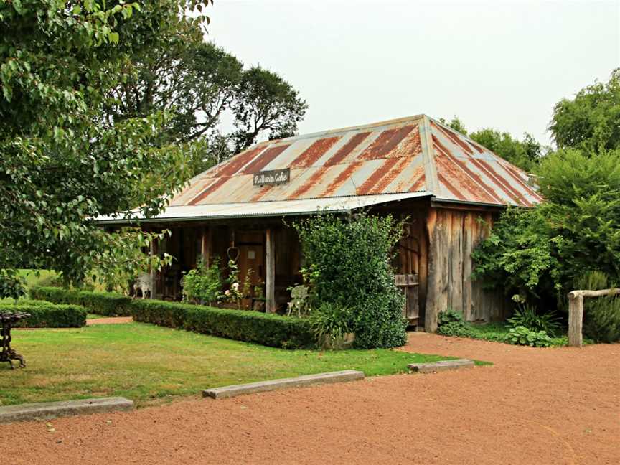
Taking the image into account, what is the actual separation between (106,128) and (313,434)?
12.9ft

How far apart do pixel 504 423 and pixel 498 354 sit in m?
4.79

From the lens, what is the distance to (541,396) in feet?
26.1

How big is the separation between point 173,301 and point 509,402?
35.1ft

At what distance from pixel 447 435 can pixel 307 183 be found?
37.5 feet

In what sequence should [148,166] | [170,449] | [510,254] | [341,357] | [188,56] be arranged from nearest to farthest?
[170,449] → [148,166] → [341,357] → [510,254] → [188,56]

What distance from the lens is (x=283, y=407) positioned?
6.96 meters

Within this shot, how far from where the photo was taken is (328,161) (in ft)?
58.3

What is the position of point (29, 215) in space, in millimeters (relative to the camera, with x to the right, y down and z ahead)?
(-2487, -149, 5984)

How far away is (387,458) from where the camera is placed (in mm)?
5352

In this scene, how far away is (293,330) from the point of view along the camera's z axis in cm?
1147

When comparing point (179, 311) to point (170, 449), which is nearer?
point (170, 449)

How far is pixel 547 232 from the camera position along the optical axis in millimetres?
13711

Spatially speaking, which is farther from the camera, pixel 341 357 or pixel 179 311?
pixel 179 311

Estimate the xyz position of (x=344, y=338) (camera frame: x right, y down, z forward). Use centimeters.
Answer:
(57, 176, 1123)

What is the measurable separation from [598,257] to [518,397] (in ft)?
20.2

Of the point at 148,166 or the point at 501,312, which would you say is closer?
the point at 148,166

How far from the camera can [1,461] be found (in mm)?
4945

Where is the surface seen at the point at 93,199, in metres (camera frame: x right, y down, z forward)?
(-2.19, -0.34, 6.83)

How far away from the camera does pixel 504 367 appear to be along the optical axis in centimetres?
992

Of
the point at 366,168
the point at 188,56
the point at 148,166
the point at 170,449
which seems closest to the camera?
the point at 170,449

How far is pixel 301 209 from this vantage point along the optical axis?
13.5 meters

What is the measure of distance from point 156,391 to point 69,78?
359cm
